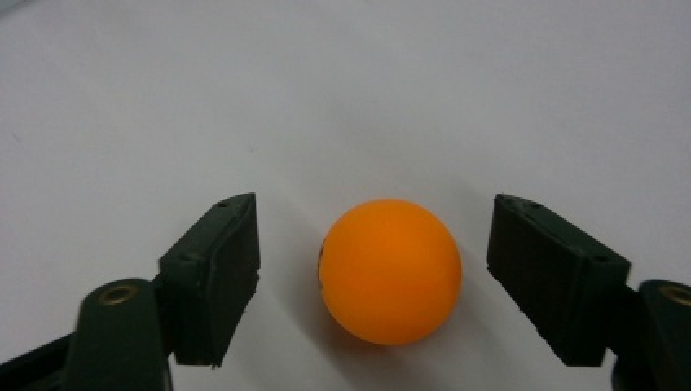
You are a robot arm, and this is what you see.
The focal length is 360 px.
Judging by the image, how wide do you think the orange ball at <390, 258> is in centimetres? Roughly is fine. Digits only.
4
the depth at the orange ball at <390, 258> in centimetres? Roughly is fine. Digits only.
8
